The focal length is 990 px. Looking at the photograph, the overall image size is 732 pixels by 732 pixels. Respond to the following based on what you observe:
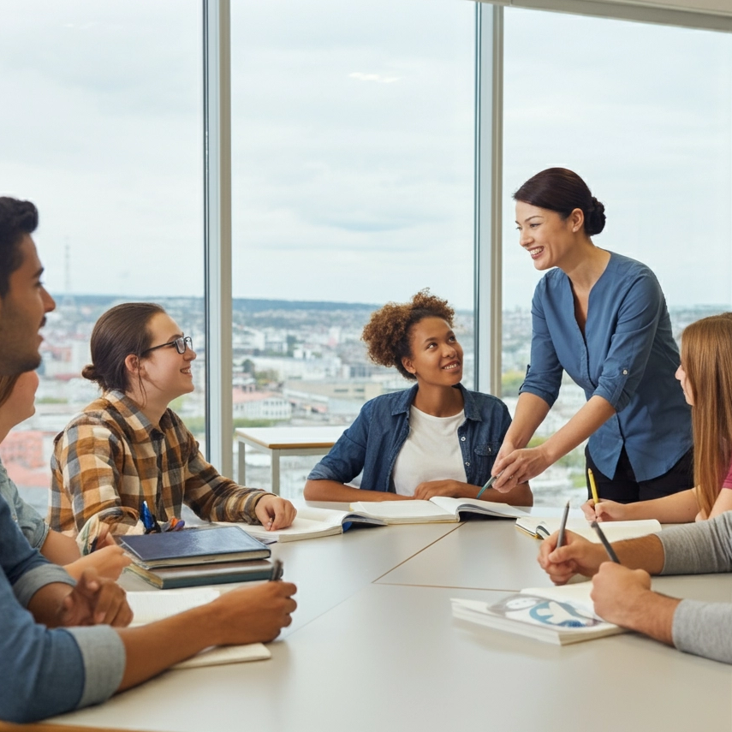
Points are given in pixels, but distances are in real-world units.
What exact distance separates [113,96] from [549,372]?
2.16m

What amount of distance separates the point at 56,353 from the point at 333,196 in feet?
4.77

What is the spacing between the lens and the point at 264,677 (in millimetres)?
1385

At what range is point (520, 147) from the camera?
16.4 feet

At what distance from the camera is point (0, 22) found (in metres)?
3.84

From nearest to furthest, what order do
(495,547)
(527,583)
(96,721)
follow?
(96,721) → (527,583) → (495,547)

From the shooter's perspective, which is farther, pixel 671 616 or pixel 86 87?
pixel 86 87

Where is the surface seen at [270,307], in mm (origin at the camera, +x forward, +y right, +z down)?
(4546, -435, -267)

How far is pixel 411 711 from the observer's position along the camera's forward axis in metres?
1.26

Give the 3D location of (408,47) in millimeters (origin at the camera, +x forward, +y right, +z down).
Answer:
(4771, 207, -1542)

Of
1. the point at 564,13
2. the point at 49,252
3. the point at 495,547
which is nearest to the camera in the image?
the point at 495,547

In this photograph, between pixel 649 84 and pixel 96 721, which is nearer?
pixel 96 721

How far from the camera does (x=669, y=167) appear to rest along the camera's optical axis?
17.6ft

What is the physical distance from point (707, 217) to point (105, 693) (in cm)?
496

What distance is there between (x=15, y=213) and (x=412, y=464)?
1.89m

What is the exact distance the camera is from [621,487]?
321cm

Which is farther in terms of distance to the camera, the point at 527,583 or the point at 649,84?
the point at 649,84

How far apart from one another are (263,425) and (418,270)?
3.56 feet

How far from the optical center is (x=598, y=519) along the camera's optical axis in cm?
244

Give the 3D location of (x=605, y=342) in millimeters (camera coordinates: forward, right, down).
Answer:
(3094, 752, -75)

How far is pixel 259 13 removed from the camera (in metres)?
4.40

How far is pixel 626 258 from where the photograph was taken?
3.12m

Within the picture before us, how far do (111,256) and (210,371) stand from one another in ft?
2.22
